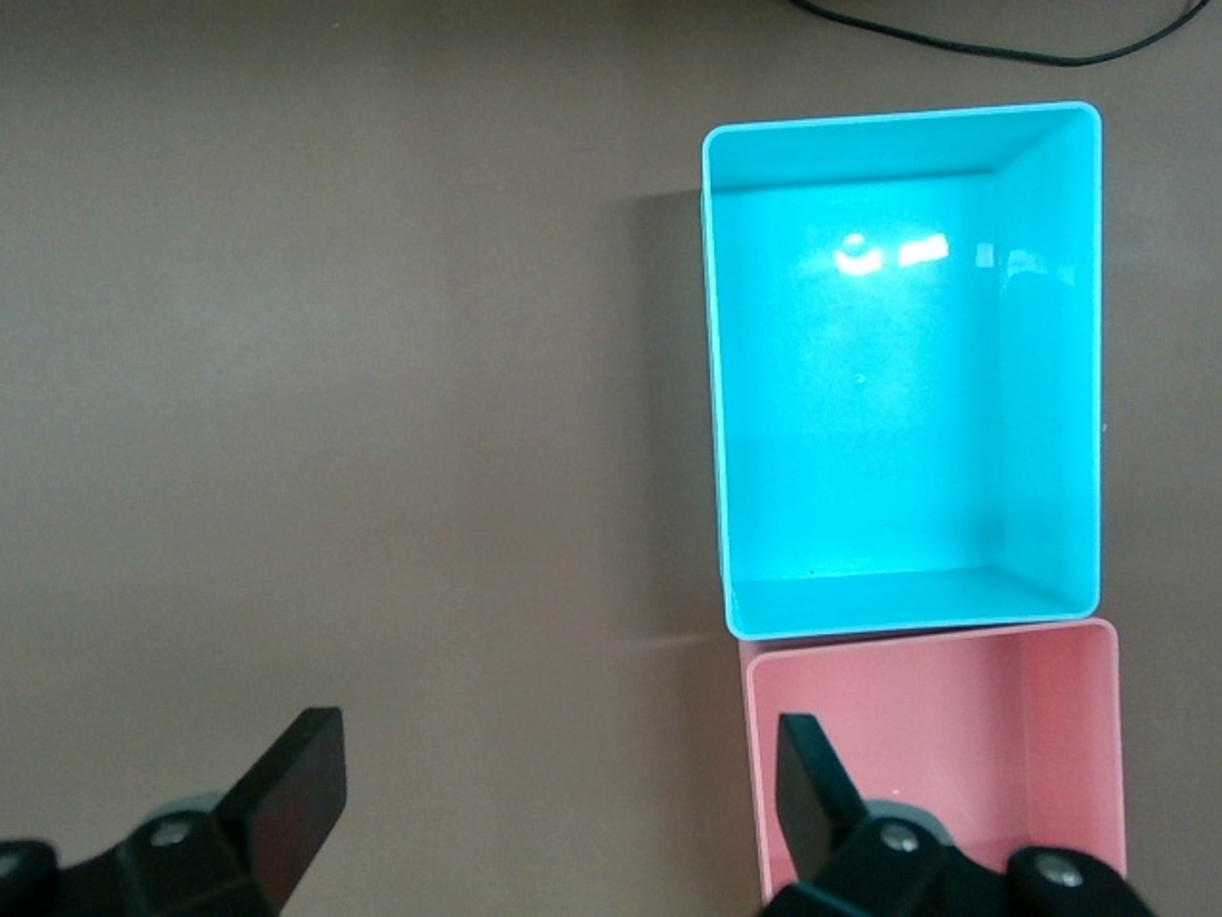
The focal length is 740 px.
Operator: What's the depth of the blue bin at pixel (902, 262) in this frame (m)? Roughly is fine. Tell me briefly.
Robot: From the lens, the blue bin at pixel (902, 262) is about 0.55 m away.
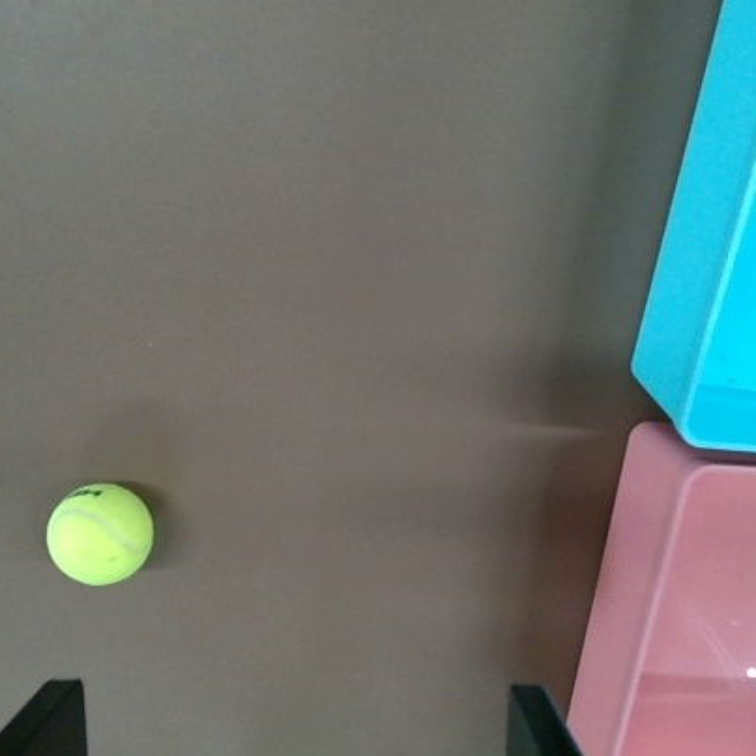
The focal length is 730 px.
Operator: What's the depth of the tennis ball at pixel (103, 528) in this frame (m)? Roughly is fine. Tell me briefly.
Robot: From the lens, the tennis ball at pixel (103, 528) is about 0.46 m away.
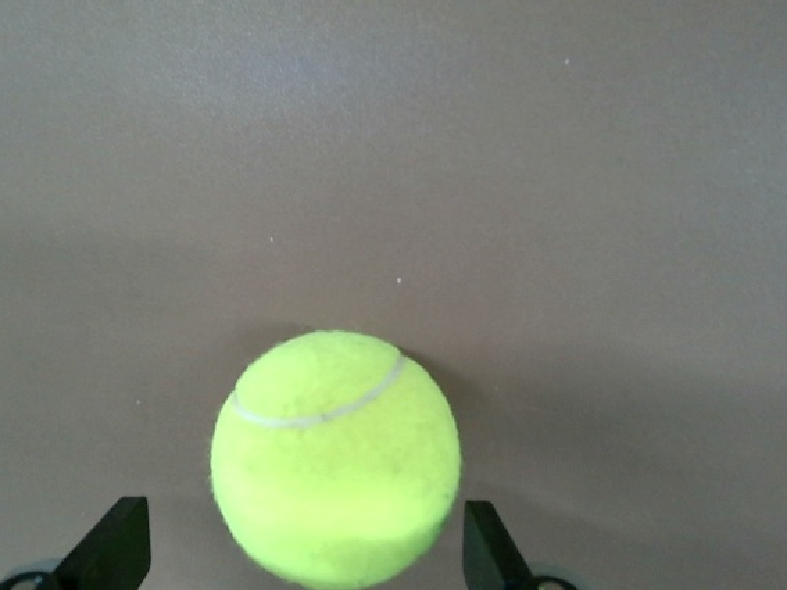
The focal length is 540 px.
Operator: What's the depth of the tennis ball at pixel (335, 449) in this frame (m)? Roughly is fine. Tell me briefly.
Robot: From the lens, the tennis ball at pixel (335, 449) is about 0.14 m away.
